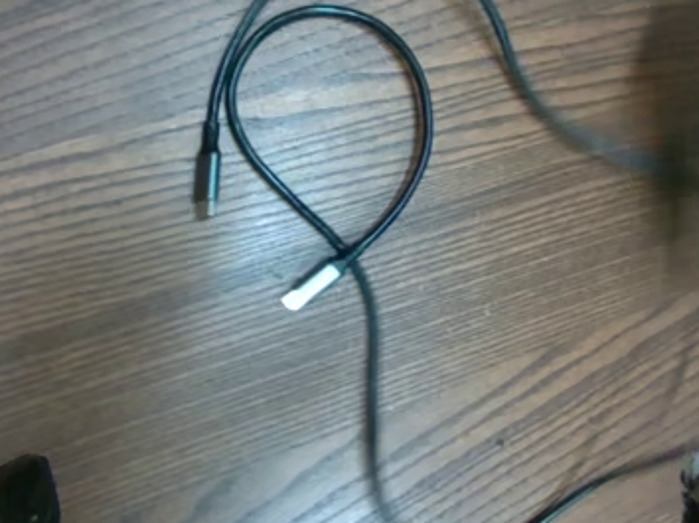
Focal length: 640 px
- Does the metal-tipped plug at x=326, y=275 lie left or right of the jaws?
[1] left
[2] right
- 1
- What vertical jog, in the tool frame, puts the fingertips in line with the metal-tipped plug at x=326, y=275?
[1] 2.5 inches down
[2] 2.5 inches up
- 1
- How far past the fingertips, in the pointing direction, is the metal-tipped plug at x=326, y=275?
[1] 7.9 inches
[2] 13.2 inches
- 1
